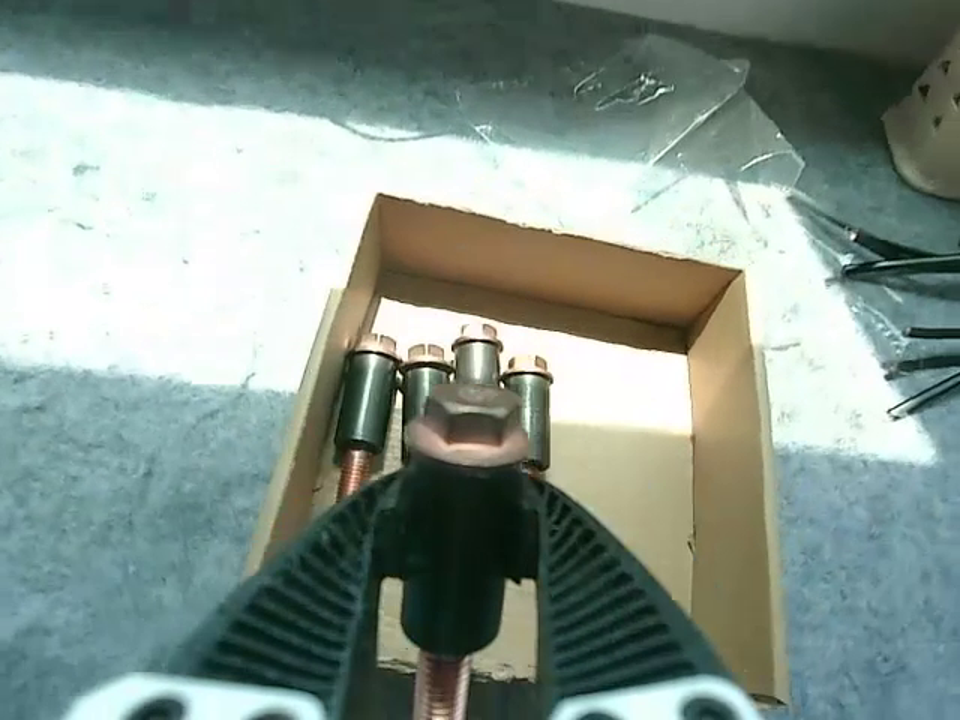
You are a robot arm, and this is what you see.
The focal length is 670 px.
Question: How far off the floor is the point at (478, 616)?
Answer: Around 11.6 cm

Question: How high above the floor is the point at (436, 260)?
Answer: Around 1.6 cm

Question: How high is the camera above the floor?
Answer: Around 24.3 cm

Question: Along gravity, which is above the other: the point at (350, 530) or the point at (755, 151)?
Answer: The point at (350, 530)

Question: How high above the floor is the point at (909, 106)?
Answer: Around 2.0 cm

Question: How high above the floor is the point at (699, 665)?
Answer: Around 16.1 cm

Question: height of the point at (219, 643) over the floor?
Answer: Around 15.1 cm

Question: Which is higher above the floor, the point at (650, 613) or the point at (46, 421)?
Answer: The point at (650, 613)

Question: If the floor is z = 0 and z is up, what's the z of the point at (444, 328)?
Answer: Around 0.0 cm

